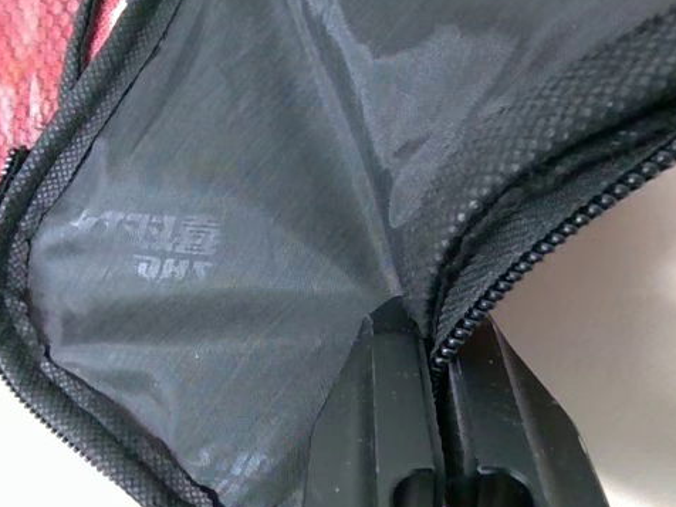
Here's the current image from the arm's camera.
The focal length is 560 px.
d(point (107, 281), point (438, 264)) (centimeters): 8.8
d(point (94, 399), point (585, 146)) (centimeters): 11.6
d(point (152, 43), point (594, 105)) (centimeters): 11.0
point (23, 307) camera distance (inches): 5.7
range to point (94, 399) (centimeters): 12.9
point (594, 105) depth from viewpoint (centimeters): 6.2
